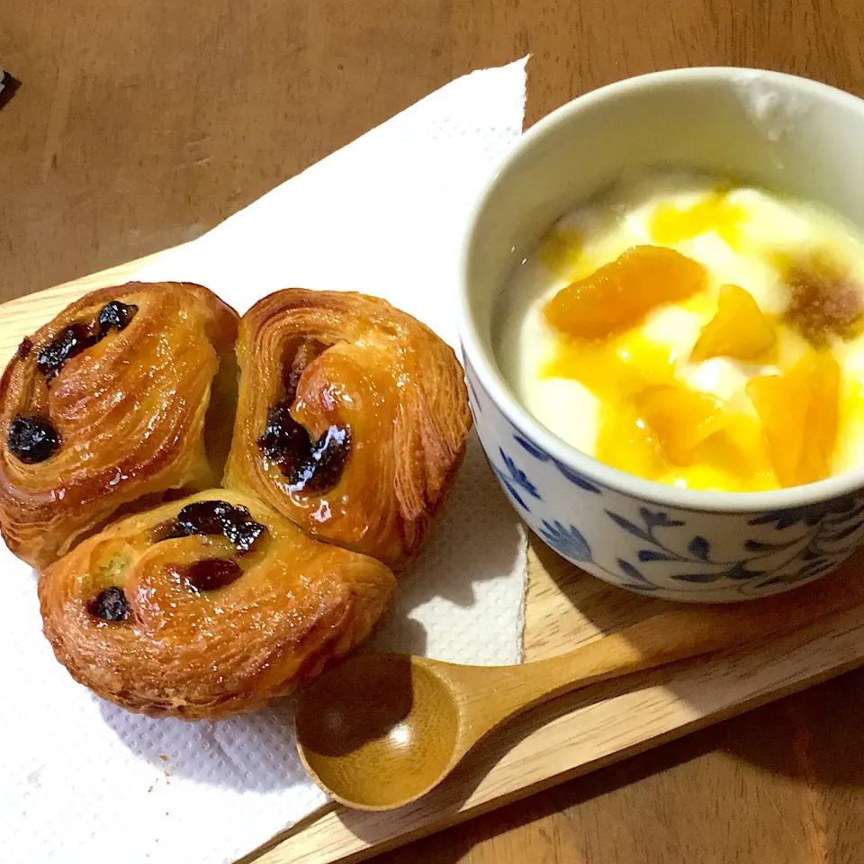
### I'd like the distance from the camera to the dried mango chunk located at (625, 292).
Around 27.1 centimetres.

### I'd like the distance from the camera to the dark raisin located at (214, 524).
Around 28.2 centimetres.

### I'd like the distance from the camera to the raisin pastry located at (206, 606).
Around 27.5 centimetres.

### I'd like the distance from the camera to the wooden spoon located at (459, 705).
Around 27.7 centimetres.

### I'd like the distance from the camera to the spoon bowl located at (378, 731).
Around 28.1 centimetres.

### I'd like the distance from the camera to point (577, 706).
Around 28.3 centimetres.

